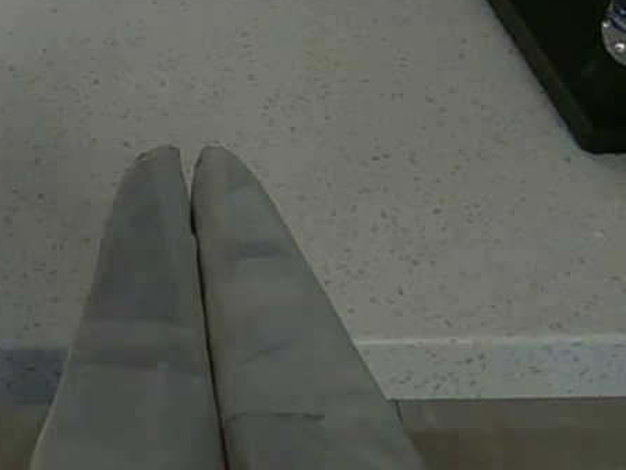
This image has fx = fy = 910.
From the lens, the spot at (0, 360) is about 35 cm away.
A straight line from the spot at (303, 53) to the spot at (0, 360) would be 27 cm long.
From the camera's viewpoint, the farther of the spot at (271, 31) and the spot at (524, 267) is the spot at (271, 31).
The camera's distance to the spot at (81, 77) comes out to 49 cm.
Of the two, the spot at (145, 74) and the spot at (467, 274), the farther is the spot at (145, 74).
The camera sees the spot at (303, 53) at a depth of 54 cm.
Between the spot at (145, 74) and the spot at (524, 267), the distance is 22 cm.
